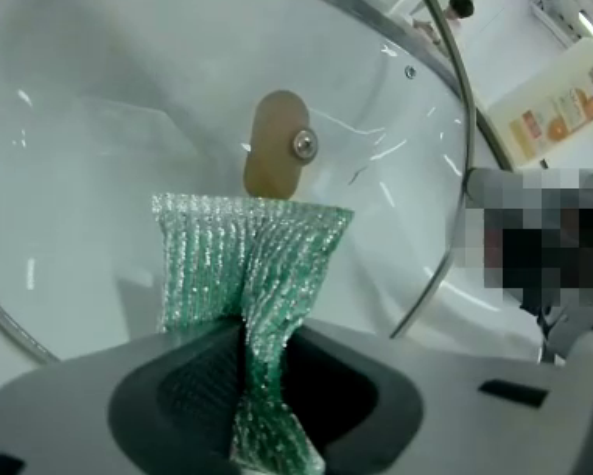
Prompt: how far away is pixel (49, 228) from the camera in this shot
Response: The depth is 3.5 inches.

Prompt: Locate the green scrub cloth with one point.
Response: (246, 262)

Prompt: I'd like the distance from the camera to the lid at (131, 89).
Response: It's roughly 3.6 inches from the lens.

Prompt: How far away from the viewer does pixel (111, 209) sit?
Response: Approximately 4.4 inches.

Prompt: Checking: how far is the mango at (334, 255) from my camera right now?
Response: I can't find the mango in this picture.

